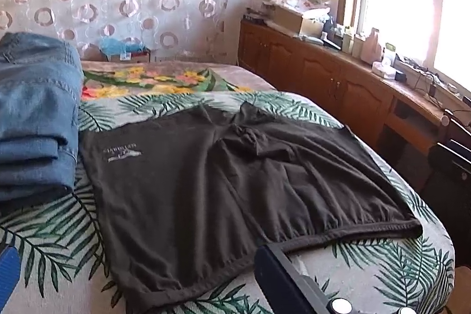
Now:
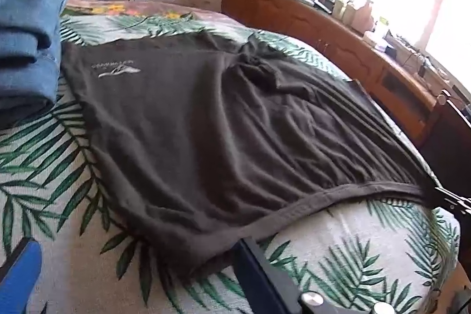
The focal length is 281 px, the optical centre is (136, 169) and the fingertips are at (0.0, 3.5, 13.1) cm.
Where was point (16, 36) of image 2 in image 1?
[42, 141]
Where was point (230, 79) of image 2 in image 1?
[215, 153]
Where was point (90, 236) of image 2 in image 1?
[96, 280]
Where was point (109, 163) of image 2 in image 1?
[109, 232]
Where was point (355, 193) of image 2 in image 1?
[316, 240]
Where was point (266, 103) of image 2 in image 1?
[244, 170]
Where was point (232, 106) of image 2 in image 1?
[211, 177]
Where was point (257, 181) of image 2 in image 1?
[221, 239]
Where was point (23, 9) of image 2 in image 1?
[45, 120]
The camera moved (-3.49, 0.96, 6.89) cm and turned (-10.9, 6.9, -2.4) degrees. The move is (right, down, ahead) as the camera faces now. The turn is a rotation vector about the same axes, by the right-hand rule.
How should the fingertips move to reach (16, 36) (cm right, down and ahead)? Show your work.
Match in image 1: (42, 141)
Lens distortion: too large to triangulate
Depth by eye ≈ 14.6 cm
Right of the camera ≈ -7.3 cm
Down from the camera ≈ -8.1 cm
Offset = (right, down, depth) − fingertips = (-7.3, -8.1, 14.6) − (0.0, 3.5, 13.1) = (-7.3, -11.6, 1.5) cm
Between the fingers? no
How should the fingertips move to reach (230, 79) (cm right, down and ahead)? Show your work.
Match in image 1: (215, 153)
Lens distortion: too large to triangulate
Depth by eye ≈ 24.7 cm
Right of the camera ≈ 8.9 cm
Down from the camera ≈ -8.6 cm
Offset = (right, down, depth) − fingertips = (8.9, -8.6, 24.7) − (0.0, 3.5, 13.1) = (8.9, -12.1, 11.6) cm
Between the fingers? no
